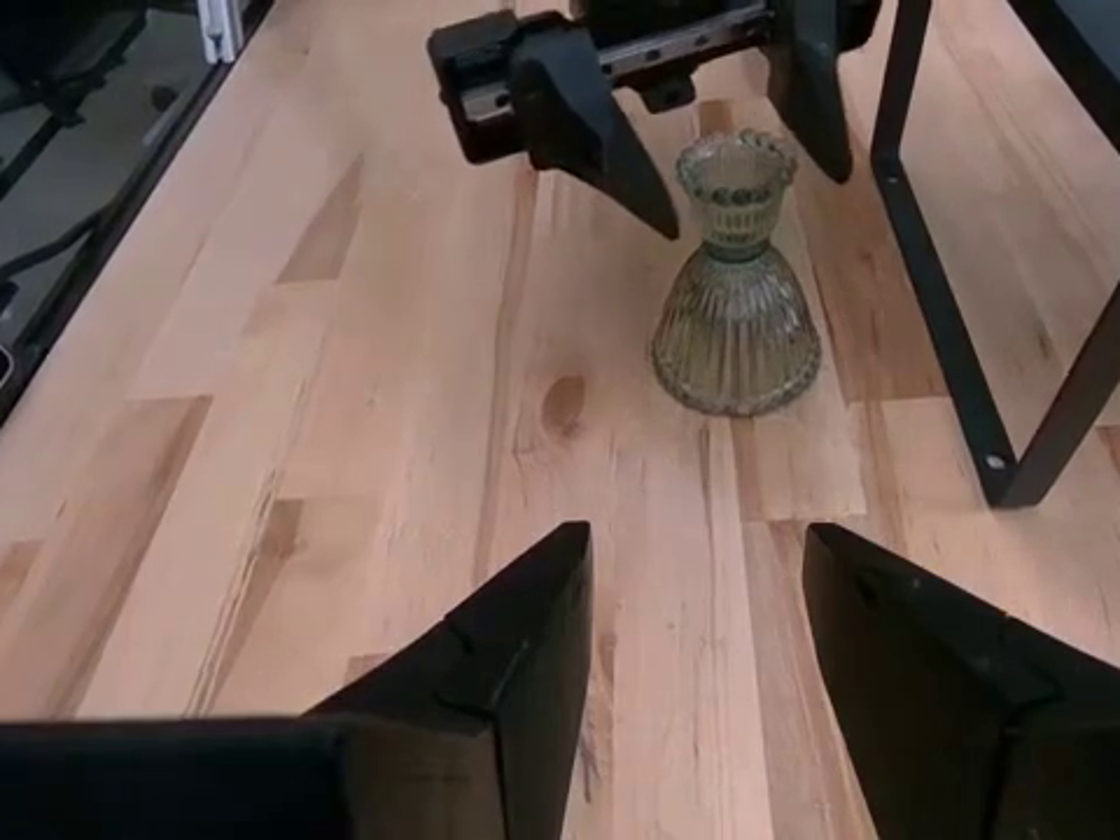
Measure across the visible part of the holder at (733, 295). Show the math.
Physical span ≈ 10.4 cm
Opposite edges: (735, 131), (735, 416)
Span in pixels = 416 − 131 = 285 px
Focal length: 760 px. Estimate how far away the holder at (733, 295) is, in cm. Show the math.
Depth = focal length × physical span / span in pixels = 760 × 10.4 / 285 = 27.7 cm
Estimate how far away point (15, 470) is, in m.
0.314
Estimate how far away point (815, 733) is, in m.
0.221
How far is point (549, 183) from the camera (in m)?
0.402
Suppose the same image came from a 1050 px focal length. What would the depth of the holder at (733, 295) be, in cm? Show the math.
Depth = focal length × physical span / span in pixels = 1050 × 10.4 / 285 = 38.3 cm
